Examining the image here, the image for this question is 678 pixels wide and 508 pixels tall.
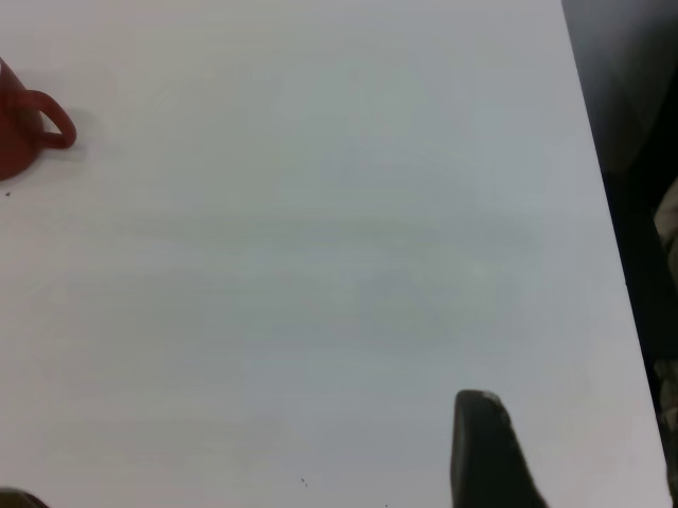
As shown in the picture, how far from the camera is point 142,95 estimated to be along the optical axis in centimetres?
61.9

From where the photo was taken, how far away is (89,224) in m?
0.550

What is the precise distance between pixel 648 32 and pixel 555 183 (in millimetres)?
572

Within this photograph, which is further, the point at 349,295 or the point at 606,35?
the point at 606,35

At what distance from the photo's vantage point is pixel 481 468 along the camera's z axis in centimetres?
9.6

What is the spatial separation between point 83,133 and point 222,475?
341 millimetres

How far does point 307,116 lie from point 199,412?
29.0cm

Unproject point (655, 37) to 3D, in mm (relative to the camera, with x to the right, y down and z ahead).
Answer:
(489, -338, 988)

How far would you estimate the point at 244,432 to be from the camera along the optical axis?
1.521 feet

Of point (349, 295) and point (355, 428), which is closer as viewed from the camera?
point (355, 428)

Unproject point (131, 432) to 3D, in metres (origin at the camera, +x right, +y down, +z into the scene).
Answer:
(-0.144, 0.124, 0.464)

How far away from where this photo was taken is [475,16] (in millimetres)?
671

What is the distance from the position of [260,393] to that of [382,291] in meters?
0.126

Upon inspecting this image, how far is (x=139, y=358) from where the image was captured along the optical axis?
0.491 meters

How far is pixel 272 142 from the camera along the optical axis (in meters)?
0.592

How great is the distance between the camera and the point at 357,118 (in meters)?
0.606

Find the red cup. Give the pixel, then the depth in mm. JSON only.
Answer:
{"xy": [16, 131], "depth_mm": 536}

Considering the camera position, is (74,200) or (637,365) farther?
(74,200)
